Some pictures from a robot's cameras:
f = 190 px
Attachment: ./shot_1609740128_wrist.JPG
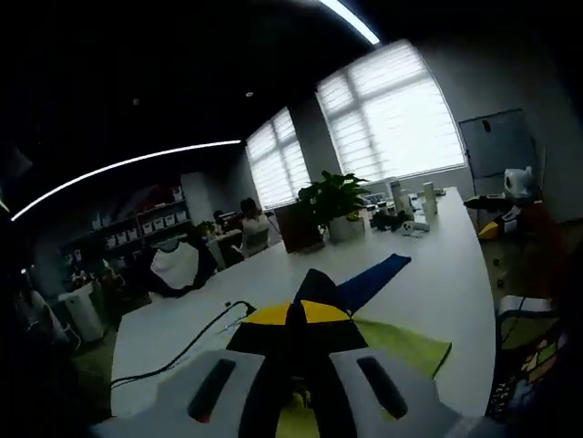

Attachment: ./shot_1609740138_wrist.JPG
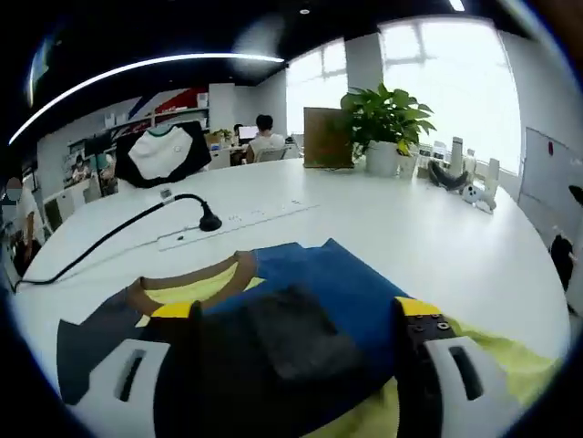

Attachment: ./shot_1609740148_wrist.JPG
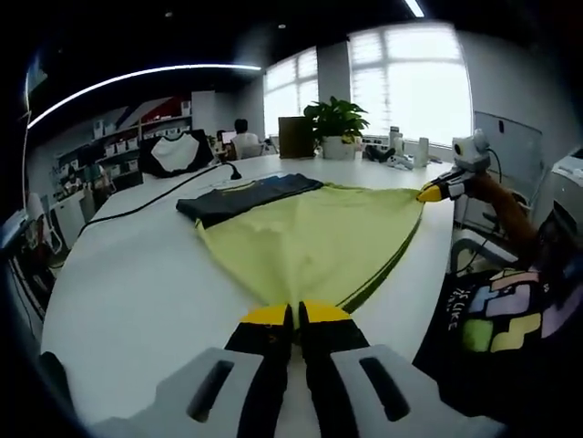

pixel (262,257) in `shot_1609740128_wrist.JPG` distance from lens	1.1 meters
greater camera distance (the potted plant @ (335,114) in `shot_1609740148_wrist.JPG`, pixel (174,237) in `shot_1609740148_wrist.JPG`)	the potted plant @ (335,114) in `shot_1609740148_wrist.JPG`
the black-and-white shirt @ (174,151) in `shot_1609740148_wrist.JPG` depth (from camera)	0.9 meters
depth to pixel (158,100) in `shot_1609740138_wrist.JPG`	3.2 meters
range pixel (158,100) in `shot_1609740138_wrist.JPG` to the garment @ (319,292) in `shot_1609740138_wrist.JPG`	5.5 meters
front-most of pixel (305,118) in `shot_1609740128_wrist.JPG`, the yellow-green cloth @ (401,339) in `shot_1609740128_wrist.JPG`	the yellow-green cloth @ (401,339) in `shot_1609740128_wrist.JPG`
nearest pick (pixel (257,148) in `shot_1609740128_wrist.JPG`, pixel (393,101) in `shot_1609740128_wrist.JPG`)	pixel (393,101) in `shot_1609740128_wrist.JPG`
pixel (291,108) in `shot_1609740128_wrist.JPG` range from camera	3.0 meters
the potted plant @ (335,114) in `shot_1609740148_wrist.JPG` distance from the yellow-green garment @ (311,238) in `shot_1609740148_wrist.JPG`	1.0 meters
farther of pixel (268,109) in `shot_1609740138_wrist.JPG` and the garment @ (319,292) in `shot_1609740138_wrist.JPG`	pixel (268,109) in `shot_1609740138_wrist.JPG`
